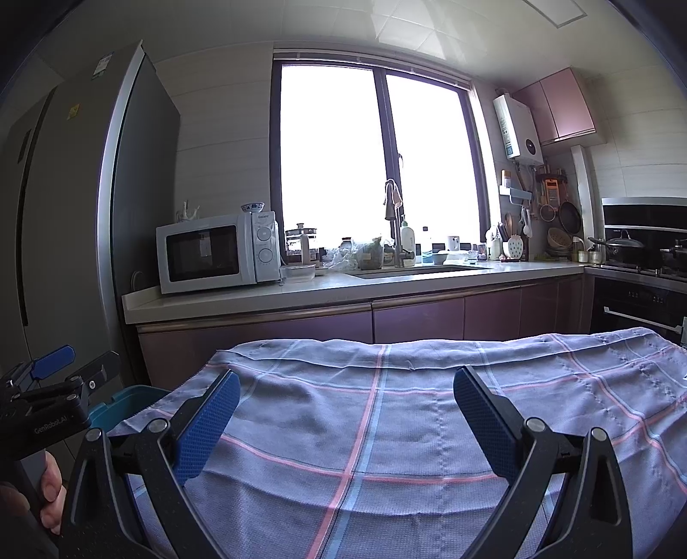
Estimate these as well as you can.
[request] Range to the spot at pixel (325, 490) in centimeters? Number only.
[reply] 17.2
[request] does the spot at pixel (169, 215) sit further than 70 cm away from the lens
(yes/no)
[reply] yes
[request] Distance of the spot at pixel (457, 169) from the lens in centimeters? Number only.
[reply] 154.9
[request] Please report the distance between the lens and the spot at pixel (184, 215). (Unit: centimeters) Number only.
[reply] 92.2
[request] Which is the more faraway one, the spot at pixel (176, 238) or the spot at pixel (522, 152)?
[reply] spot at pixel (522, 152)
